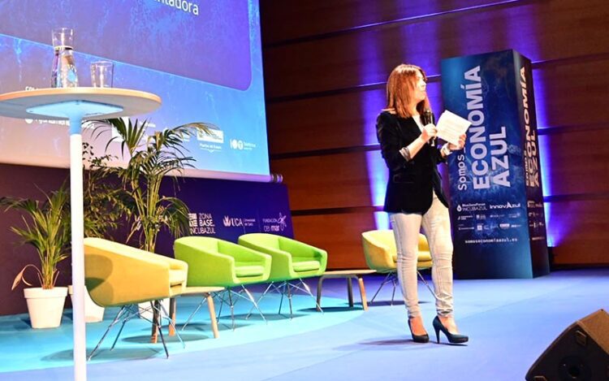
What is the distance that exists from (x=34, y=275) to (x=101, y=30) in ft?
7.42

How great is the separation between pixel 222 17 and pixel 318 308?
3.82m

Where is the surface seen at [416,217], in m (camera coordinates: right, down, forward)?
(0.58, 0.14, 4.02)

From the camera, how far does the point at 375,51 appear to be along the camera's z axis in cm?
1054

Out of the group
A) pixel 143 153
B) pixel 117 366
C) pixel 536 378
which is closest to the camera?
pixel 536 378

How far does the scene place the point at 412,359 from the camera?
3539mm

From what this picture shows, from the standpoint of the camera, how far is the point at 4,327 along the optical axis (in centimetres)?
599

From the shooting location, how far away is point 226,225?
8461mm

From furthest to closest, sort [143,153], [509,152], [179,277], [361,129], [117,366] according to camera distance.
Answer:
[361,129]
[509,152]
[143,153]
[179,277]
[117,366]

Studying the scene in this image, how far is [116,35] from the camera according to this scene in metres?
7.15

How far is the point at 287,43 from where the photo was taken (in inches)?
442

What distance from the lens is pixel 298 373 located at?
3350mm

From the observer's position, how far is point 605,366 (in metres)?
1.74

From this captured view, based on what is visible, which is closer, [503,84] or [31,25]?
[31,25]

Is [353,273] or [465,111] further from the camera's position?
[465,111]

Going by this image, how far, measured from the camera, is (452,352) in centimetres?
367

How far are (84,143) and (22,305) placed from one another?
1484mm

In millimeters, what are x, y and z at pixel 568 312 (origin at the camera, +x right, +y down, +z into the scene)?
(1728, 796, 5070)

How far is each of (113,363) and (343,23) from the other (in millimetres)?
7618

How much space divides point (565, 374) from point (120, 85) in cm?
589

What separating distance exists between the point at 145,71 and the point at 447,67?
349cm

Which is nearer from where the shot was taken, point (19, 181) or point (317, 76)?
point (19, 181)

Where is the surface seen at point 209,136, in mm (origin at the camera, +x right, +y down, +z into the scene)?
(-996, -568, 8094)
